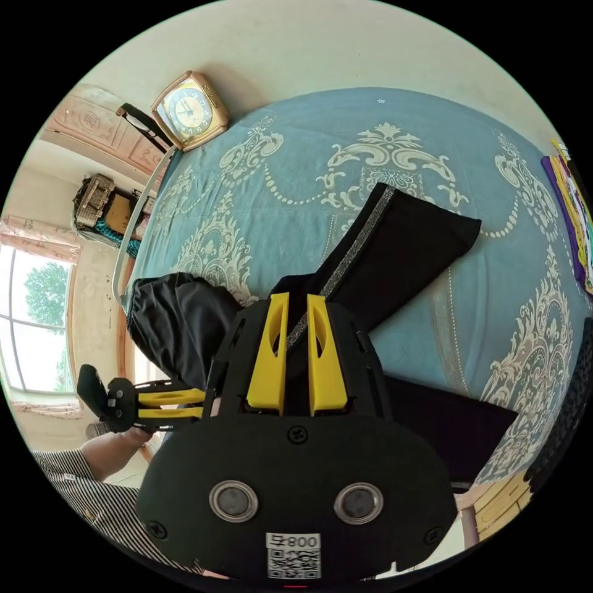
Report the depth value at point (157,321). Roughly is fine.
40 cm
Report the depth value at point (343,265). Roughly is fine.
24 cm
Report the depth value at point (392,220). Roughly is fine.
22 cm
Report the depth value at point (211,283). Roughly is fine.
37 cm
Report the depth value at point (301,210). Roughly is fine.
30 cm
